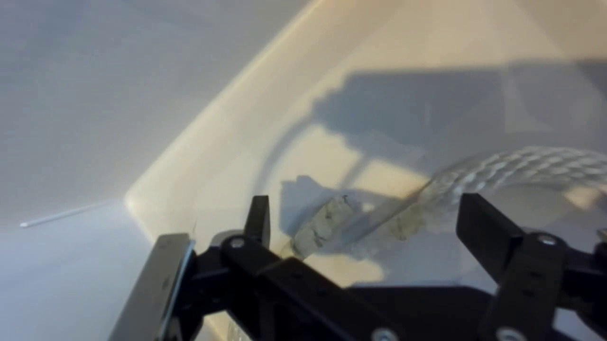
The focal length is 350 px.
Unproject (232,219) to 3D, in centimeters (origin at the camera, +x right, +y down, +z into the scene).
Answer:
(-4.8, 3.3, 23.7)

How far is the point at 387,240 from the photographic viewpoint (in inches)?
8.10

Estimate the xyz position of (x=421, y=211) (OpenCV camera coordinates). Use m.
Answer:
(0.067, 0.023, 0.196)

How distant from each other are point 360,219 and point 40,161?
18.3cm

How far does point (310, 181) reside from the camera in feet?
0.711

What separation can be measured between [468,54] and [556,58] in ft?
0.131

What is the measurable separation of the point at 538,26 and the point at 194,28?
0.581 feet

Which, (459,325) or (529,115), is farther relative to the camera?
(529,115)

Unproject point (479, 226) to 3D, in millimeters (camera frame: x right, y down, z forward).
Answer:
(72, 23, 143)

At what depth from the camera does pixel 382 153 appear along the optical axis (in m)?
0.202

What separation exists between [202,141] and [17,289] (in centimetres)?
12.8

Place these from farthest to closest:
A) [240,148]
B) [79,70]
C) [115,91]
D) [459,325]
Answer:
[240,148]
[115,91]
[79,70]
[459,325]

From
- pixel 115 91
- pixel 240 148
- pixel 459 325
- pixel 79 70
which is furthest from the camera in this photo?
pixel 240 148

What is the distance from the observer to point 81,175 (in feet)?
0.730

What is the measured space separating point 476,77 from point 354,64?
0.215 feet

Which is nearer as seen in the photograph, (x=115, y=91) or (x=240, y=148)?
(x=115, y=91)

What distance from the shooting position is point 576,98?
0.170 meters

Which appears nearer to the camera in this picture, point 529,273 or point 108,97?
point 529,273

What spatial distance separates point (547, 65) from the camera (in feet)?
0.569

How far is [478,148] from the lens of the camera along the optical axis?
0.613ft

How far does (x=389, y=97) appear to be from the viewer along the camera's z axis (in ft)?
0.649

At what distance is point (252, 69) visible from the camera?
0.220 meters

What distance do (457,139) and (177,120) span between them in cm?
17.4
